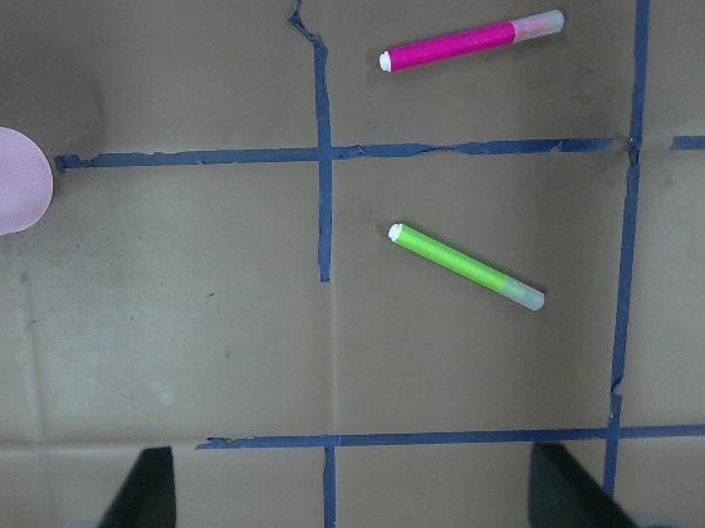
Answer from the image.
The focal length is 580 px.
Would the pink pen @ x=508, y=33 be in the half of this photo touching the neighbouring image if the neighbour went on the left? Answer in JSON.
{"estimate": "no"}
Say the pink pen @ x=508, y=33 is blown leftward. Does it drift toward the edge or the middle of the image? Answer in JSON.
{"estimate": "the middle"}
